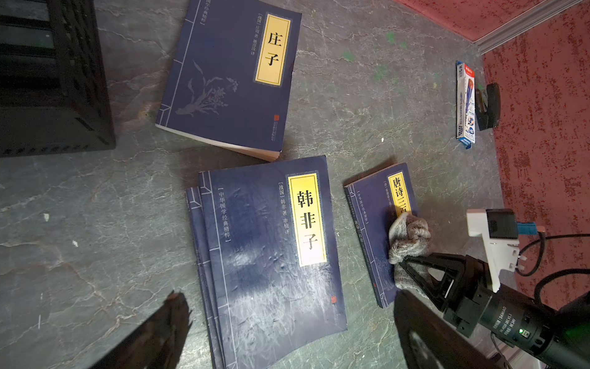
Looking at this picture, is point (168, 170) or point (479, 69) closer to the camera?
point (168, 170)

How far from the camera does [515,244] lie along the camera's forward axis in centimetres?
26.0

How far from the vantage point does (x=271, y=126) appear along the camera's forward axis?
0.239 metres

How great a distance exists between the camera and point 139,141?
0.206 m

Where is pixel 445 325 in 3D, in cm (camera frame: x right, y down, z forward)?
(5.2, 4.5, 7.3)

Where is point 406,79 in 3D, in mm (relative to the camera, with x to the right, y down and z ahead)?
(225, -200, 426)

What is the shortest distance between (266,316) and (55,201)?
0.675ft

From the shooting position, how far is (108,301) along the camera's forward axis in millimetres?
183

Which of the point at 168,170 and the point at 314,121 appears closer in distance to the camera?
the point at 168,170

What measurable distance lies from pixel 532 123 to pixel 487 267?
53.1cm

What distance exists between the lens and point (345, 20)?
362mm

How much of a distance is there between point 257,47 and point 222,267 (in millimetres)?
241

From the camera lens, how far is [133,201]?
199 millimetres

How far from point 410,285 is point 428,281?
26 millimetres

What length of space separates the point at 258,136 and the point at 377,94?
0.857 feet

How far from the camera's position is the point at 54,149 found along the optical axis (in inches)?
6.67

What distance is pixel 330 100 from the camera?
1.077ft

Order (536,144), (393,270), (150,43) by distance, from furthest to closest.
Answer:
(536,144), (393,270), (150,43)

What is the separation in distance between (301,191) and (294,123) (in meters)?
0.117

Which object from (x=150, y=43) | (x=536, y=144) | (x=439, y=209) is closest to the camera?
(x=150, y=43)

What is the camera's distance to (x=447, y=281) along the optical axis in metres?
0.293

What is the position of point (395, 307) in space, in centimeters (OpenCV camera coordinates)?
(4.6, 5.2, 9.6)

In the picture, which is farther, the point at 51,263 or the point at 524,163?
the point at 524,163
